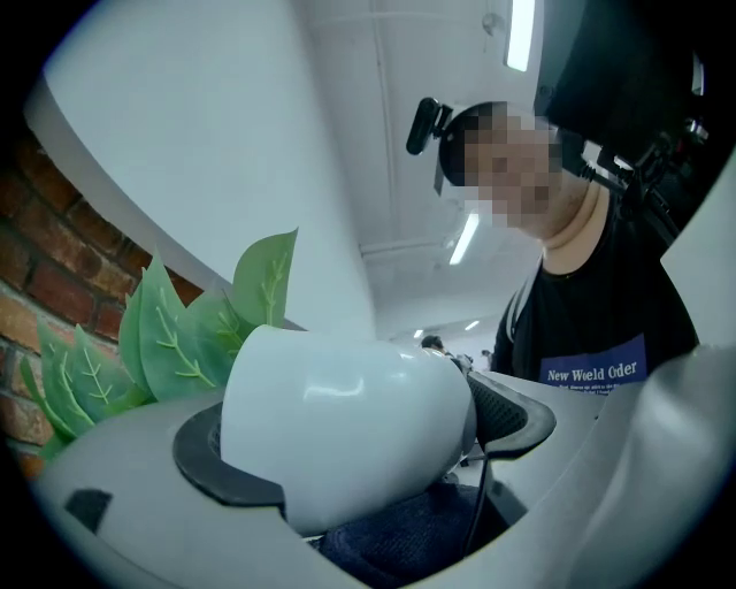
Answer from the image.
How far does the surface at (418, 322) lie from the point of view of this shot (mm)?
3557 millimetres, roughly.

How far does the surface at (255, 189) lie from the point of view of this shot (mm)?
339 millimetres, roughly.

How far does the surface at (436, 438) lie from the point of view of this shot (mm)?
51 millimetres, roughly.

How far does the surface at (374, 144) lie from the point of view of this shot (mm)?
1393 millimetres, roughly.

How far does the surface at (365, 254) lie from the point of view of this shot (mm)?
2473 millimetres, roughly.

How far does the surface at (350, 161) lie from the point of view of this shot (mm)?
1529 millimetres, roughly.

